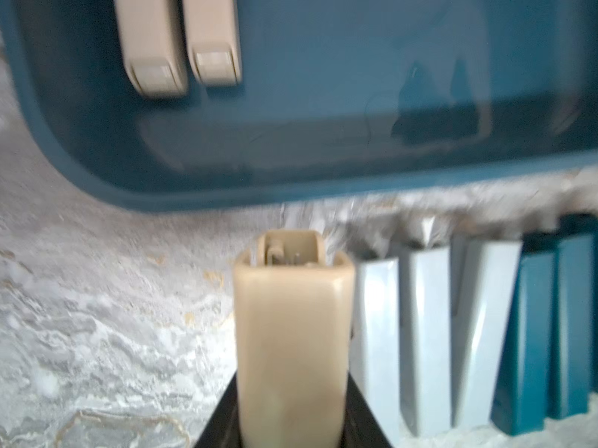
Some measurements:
**How far does the camera sit from the spot at pixel (506, 273), in meters? Leave out the unit.**
0.169

**is the spot at pixel (292, 397) behind the spot at pixel (194, 128) depth-wise
Answer yes or no.**
no

**Checking: how far is the spot at pixel (506, 430) from my camera right now, in meters? Leave out the unit.**
0.191

